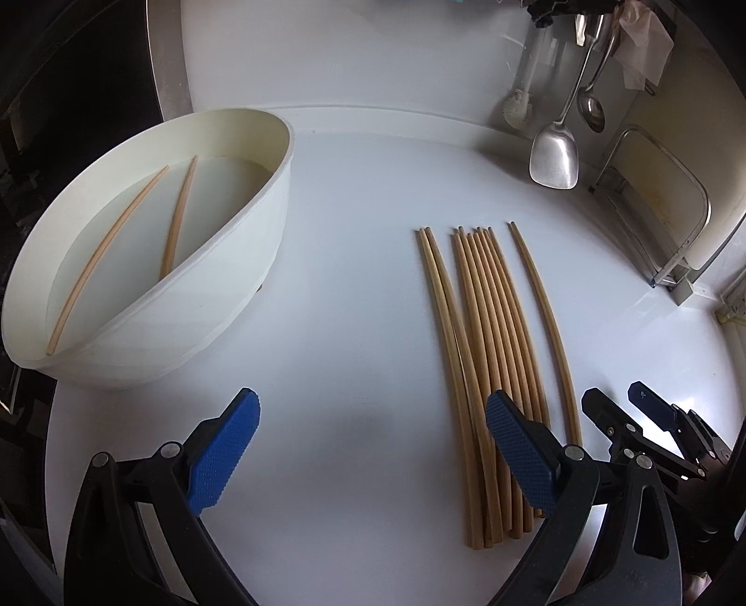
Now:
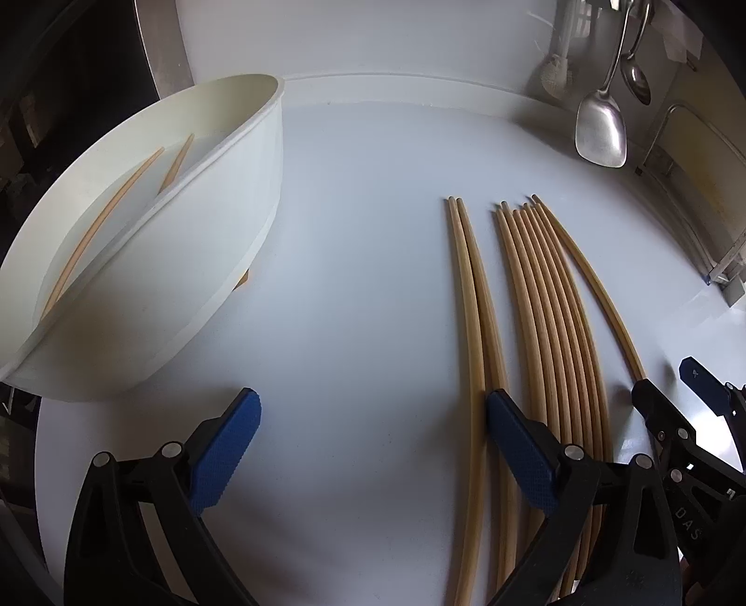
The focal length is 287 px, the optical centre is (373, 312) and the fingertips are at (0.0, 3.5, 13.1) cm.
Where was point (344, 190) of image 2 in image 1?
[334, 219]
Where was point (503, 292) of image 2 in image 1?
[461, 308]
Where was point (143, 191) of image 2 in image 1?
[156, 207]
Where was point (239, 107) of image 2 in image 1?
[242, 136]
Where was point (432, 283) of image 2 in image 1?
[409, 302]
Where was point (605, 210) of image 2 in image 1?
[552, 230]
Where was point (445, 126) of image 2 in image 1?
[415, 158]
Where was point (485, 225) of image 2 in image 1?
[446, 248]
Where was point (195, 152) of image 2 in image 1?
[203, 175]
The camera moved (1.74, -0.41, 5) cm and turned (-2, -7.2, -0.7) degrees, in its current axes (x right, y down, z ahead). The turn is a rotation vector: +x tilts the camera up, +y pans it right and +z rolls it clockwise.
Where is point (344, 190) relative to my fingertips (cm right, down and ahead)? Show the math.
In image 1: (334, 219)
Lens distortion: small
Corrected for the turn = (334, 219) rotated by (2, 7.2, 0.7) degrees = (371, 208)
Parallax in x = 371 - 344 = 27 px
Pixels from centre = 371 - 373 = -2 px
Depth = (focal length * move right - pixels from centre * move ahead) / parallax = (287 * 1.74 - (-2) * 5) / 27 = (499.38 - (-10)) / 27 = 509.38 / 27 = 18.9 cm
Right of the camera ~ -2.0 cm
Down from the camera ~ -8.6 cm
From the fingertips = (right, down, depth) - fingertips = (-2.0, -8.6, 18.9) - (0.0, 3.5, 13.1) = (-2.0, -12.1, 5.8) cm
Would the fingertips close on that exact spot? no
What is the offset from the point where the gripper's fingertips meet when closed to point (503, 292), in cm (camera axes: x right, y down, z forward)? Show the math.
In image 1: (461, 308)
Lens distortion: small
Corrected for the turn = (461, 308) rotated by (2, 7.2, 0.7) degrees = (502, 299)
Parallax in y = 299 - 292 = 7 px, too small to triangulate
Estimated depth ~ 14.3 cm
Right of the camera ~ 7.0 cm
Down from the camera ~ -1.1 cm
From the fingertips = (right, down, depth) - fingertips = (7.0, -1.1, 14.3) - (0.0, 3.5, 13.1) = (7.0, -4.6, 1.2) cm
Would the fingertips close on that exact spot? no
